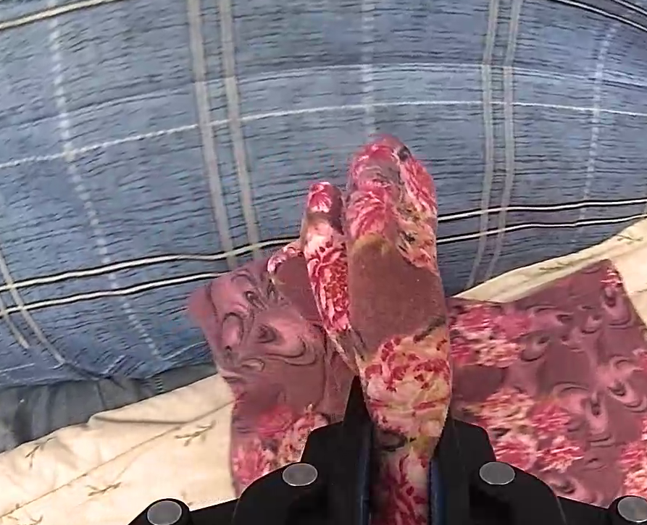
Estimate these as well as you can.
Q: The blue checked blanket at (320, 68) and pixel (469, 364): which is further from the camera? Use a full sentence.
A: In this photo, of the blue checked blanket at (320, 68) and pixel (469, 364), the more distant one is pixel (469, 364).
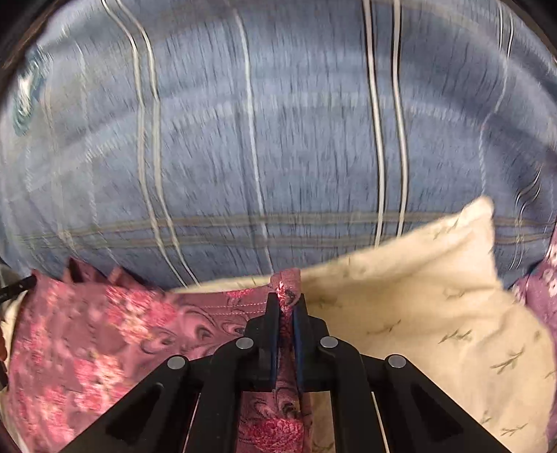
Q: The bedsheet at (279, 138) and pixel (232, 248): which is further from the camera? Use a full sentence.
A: In this photo, of the bedsheet at (279, 138) and pixel (232, 248), the more distant one is pixel (232, 248).
